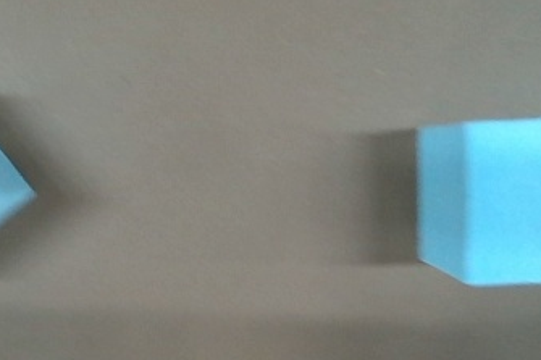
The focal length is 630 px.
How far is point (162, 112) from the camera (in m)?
0.28
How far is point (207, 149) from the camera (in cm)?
28.2
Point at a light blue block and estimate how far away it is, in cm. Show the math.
Position in the image: (528, 200)
Opposite edges: (531, 119), (534, 282)
Size in the image = √((534 − 531)² + (282 − 119)²) = 163 px
Actual size ≈ 5.8 cm
Depth = focal length × actual size / size in the image = 630 × 5.8 / 163 = 22.4 cm
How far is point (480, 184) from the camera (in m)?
0.22
